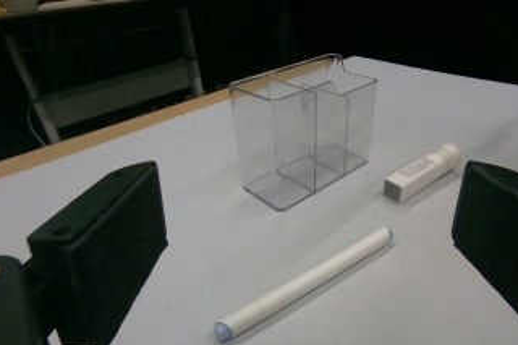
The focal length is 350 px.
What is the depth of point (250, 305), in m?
0.219
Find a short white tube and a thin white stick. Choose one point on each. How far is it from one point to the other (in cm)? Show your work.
Short white tube: at (423, 170), depth: about 31.7 cm
Thin white stick: at (305, 282), depth: about 23.2 cm
Difference across the image: about 13.7 cm
Depth difference = 31.7 - 23.2 = 8.5 cm
Distance = sqrt(difference across the image^2 + depth difference^2) = sqrt(13.7^2 + 8.5^2) = 16.1 cm
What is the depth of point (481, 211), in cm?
8.8
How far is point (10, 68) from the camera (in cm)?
132.4
